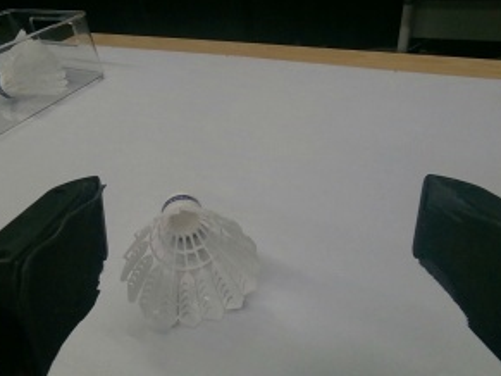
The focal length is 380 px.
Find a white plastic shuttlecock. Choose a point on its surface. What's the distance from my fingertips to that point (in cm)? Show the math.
Where the fingertips would meet: pixel (258, 190), depth ≈ 11.2 cm
White plastic shuttlecock: pixel (191, 261), depth ≈ 18.9 cm
Ahead = object depth − fingertip depth = 18.9 − 11.2 = 7.7 cm
Right of the fingertips ≈ -2.7 cm
Down from the fingertips ≈ 4.0 cm
Total distance = √(ahead² + right² + down²) = √(7.7² + (-2.7)² + 4.0²) = 9.1 cm
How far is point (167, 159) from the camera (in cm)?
30.7
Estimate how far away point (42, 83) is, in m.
0.423
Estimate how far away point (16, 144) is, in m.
0.357
